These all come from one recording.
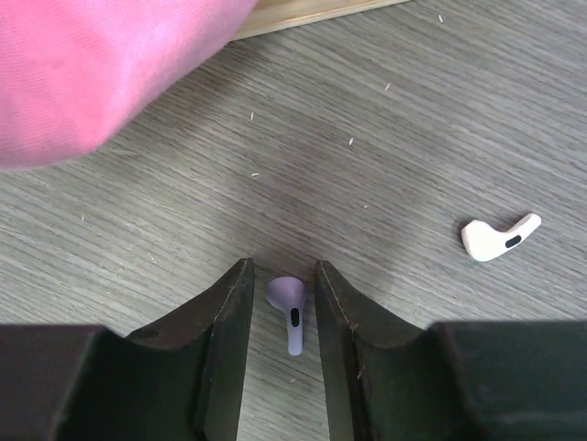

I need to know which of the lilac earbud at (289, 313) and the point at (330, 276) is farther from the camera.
The lilac earbud at (289, 313) is farther.
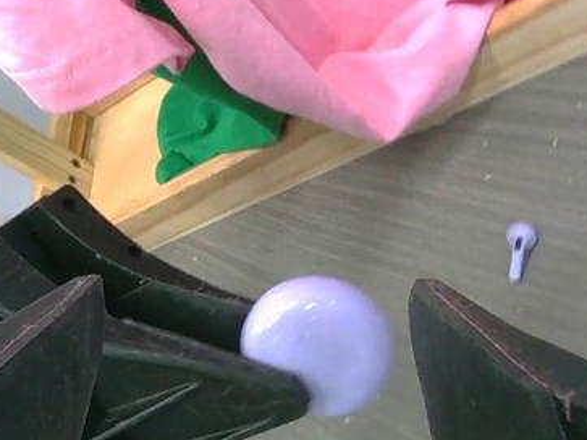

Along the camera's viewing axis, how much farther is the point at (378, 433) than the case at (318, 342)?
About 16.1 centimeters.
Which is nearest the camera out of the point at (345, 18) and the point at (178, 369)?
The point at (178, 369) is nearer.
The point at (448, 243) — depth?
About 38.8 centimeters from the camera.
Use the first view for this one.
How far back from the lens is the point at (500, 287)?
That's 14.9 centimeters.
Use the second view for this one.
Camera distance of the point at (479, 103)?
Its depth is about 42.1 centimeters.
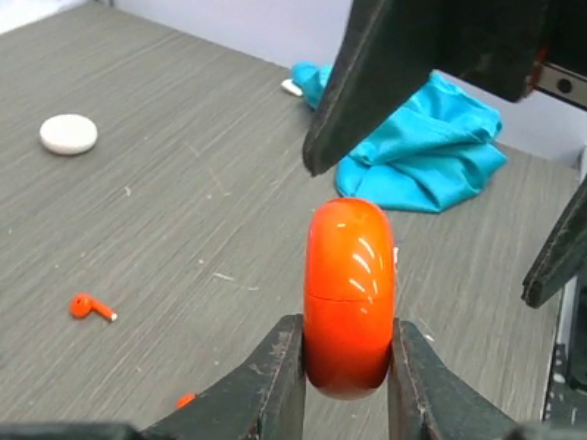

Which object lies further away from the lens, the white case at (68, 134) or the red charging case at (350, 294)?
The white case is the farther one.
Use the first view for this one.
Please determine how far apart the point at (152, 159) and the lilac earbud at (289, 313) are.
They're about 8.7 centimeters apart.
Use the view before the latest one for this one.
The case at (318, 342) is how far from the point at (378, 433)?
Roughly 18.5 centimeters.
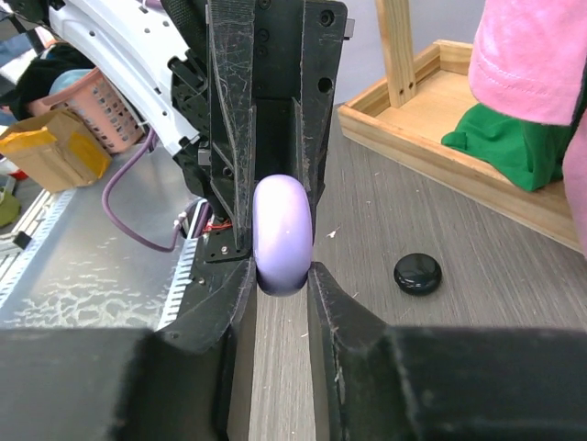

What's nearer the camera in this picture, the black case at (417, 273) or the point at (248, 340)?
It's the point at (248, 340).
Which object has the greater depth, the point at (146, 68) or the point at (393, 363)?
The point at (146, 68) is further away.
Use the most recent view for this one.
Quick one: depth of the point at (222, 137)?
Close to 20.0 centimeters.
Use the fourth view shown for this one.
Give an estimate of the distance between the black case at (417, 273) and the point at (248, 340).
It comes to 29.9 centimeters.
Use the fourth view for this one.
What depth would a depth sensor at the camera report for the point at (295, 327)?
Roughly 40.4 centimeters from the viewpoint.
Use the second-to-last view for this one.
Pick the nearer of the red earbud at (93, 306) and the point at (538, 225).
The red earbud at (93, 306) is in front.
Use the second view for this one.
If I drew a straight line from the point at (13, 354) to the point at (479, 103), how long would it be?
Around 37.7 centimeters.
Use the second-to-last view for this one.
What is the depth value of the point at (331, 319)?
12.0 centimeters, roughly.
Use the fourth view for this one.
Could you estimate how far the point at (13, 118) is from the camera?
I'd estimate 80.9 centimeters.
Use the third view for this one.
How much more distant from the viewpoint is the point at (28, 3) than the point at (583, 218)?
I'd say 66.4 centimeters.
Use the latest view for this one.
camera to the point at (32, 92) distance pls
76.2 centimeters or so.
